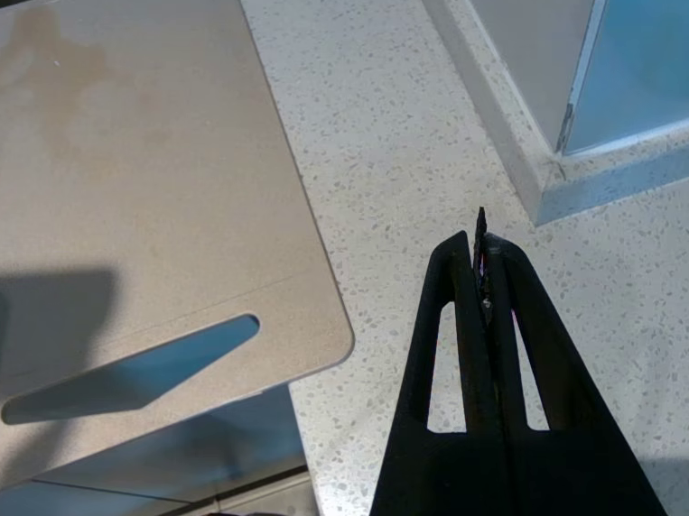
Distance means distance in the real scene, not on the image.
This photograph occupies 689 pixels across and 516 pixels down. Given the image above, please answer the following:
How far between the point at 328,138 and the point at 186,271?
129 mm

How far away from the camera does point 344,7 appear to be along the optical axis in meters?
0.463

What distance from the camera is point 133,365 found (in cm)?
34.9

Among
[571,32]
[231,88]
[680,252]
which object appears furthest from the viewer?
[231,88]

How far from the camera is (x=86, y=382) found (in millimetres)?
350

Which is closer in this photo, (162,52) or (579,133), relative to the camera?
(579,133)

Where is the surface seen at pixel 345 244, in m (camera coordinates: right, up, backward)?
(0.002, 0.009, -0.368)

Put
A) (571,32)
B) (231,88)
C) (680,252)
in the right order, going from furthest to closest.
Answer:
(231,88)
(680,252)
(571,32)

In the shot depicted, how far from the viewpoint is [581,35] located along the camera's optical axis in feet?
0.858

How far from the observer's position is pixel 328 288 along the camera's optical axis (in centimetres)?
35.4

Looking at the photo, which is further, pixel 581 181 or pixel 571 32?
pixel 581 181

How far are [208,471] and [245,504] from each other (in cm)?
17.6

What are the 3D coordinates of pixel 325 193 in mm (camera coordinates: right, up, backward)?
(-11, 42, -387)

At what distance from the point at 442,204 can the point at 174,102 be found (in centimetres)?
20.6

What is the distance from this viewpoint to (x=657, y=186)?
353 millimetres

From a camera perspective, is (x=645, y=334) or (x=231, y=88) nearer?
(x=645, y=334)

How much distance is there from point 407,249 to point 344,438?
4.70 inches

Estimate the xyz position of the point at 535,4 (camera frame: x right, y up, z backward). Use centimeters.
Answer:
(10.0, 13.4, -29.6)

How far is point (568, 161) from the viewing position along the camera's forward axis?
33.1cm

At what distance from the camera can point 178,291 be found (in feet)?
1.199

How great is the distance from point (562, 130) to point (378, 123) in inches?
5.35

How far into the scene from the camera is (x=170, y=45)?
45.6cm

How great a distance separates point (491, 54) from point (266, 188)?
0.170m
